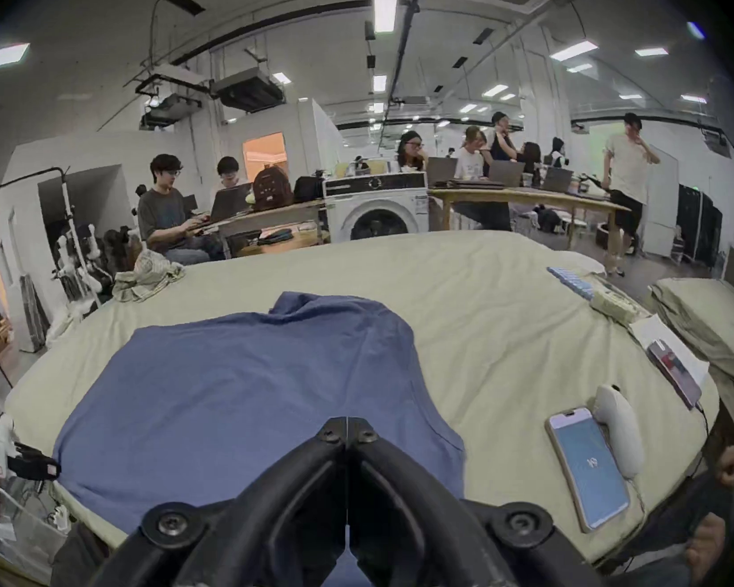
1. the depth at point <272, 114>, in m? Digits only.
4.880
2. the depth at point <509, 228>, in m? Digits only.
2.074
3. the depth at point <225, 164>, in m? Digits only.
1.871
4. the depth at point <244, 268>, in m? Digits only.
0.905
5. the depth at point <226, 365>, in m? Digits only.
0.360
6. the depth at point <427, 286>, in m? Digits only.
0.576
